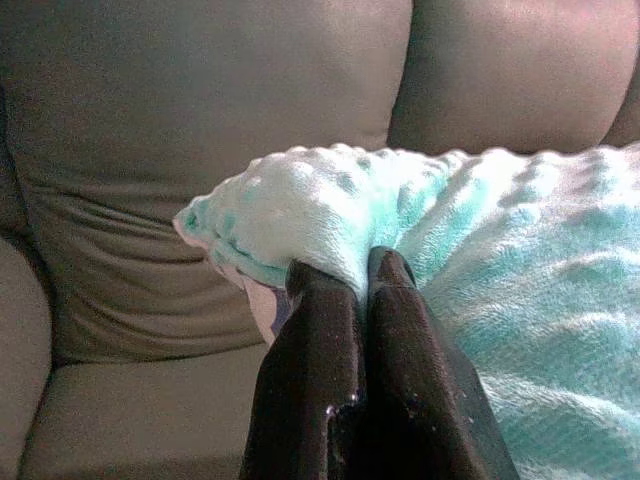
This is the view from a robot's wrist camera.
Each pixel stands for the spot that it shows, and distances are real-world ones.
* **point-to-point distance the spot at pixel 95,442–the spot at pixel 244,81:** 16.9 inches
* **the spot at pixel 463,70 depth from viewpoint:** 25.4 inches
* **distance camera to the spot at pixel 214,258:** 5.5 inches
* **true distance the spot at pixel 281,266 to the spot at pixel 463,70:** 25.6 inches
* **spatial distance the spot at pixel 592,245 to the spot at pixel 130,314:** 20.4 inches
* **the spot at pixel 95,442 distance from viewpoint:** 17.2 inches
